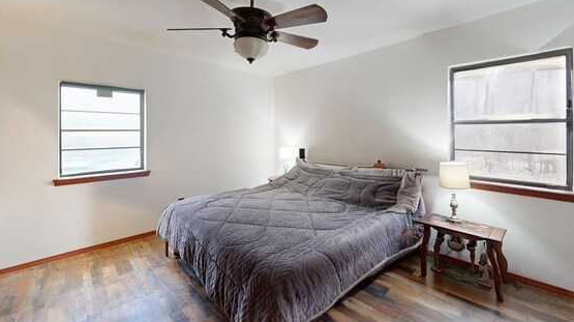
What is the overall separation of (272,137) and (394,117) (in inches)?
94.1

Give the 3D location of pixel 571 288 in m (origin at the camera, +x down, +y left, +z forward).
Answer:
(1.04, -2.33, 2.03)

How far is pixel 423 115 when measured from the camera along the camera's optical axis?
9.23 ft

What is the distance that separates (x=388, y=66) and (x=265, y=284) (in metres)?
2.87

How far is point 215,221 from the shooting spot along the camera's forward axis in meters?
2.12

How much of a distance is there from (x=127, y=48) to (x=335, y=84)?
278cm

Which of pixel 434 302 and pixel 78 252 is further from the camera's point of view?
pixel 78 252

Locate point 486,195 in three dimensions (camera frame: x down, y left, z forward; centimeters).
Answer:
(33, -196, 242)

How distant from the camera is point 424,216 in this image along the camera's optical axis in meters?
2.51

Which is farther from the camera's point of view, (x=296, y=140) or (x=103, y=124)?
(x=296, y=140)

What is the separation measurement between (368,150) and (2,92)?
398 centimetres

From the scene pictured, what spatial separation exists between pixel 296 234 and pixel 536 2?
2808 millimetres

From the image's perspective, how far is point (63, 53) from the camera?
2739mm

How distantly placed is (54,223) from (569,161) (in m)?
4.97

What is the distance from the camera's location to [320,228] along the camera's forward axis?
6.56ft

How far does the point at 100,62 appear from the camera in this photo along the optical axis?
296 cm

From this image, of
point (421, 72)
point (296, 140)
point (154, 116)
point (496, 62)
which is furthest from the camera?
point (296, 140)

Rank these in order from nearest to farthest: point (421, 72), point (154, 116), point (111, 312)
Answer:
point (111, 312), point (421, 72), point (154, 116)

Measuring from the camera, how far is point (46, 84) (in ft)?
8.75

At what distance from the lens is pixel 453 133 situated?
268cm

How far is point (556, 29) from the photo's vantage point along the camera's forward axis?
79.3 inches

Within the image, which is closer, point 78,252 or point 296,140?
point 78,252

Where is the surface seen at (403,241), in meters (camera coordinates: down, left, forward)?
(0.77, -1.12, 2.39)
